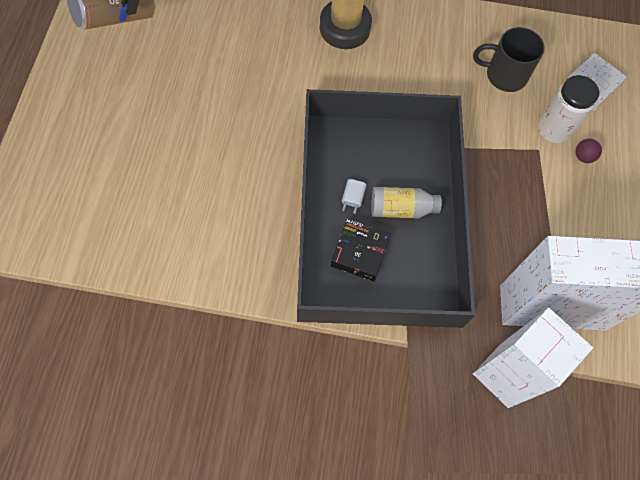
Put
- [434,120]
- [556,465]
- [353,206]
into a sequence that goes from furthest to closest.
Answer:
[434,120] > [353,206] > [556,465]

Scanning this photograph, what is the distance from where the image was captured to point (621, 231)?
1.075m

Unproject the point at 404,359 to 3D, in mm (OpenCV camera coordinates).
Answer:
(218, 308, 1648)

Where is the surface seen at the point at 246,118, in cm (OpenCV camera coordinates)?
(-13.0, -21.5, 113.4)

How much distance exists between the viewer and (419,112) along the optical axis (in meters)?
1.117

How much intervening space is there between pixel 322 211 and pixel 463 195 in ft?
0.756

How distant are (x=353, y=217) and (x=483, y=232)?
218 millimetres

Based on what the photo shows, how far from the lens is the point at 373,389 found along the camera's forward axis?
161.7 centimetres

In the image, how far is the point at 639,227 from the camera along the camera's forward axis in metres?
1.079

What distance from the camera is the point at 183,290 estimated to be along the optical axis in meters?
1.012

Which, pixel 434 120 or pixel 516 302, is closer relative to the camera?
pixel 516 302

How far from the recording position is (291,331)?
1666 mm

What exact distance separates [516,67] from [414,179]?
26.5 cm

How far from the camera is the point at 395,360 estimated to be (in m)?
1.646

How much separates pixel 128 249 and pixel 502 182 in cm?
63.8

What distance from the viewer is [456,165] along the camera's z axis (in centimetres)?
106.7

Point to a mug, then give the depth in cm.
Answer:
(507, 68), 111.9 cm

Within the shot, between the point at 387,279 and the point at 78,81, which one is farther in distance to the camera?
the point at 78,81
